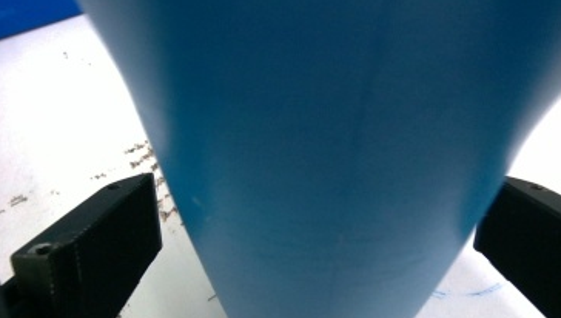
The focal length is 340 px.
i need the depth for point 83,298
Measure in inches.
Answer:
2.5 in.
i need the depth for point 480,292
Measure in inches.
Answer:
5.7 in.
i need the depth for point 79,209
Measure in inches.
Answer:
2.9 in.
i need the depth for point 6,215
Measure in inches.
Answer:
7.2 in.
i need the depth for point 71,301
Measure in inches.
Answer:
2.4 in.
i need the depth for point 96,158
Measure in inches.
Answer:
8.1 in.
